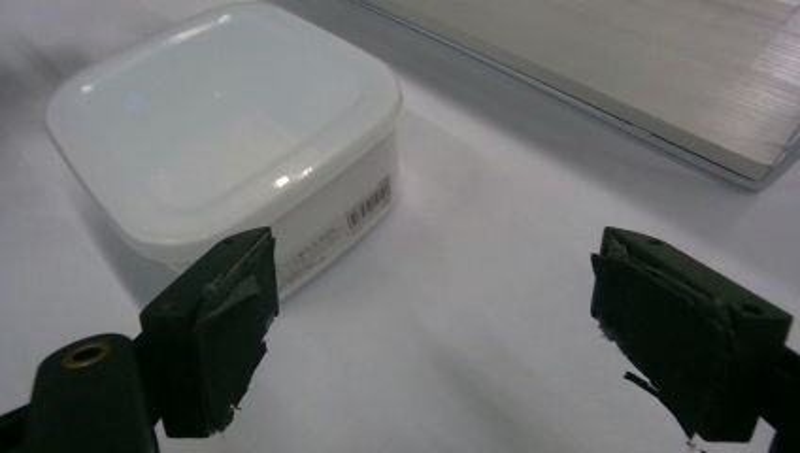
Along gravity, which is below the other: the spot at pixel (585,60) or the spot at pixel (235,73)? spot at pixel (585,60)
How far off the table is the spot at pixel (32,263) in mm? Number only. 0
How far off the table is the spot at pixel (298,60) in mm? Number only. 61
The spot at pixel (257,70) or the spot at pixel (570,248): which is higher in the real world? spot at pixel (257,70)
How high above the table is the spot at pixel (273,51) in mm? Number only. 62
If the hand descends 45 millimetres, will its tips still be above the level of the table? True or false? True
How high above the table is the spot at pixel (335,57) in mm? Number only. 61
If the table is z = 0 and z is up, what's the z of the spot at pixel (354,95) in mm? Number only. 59
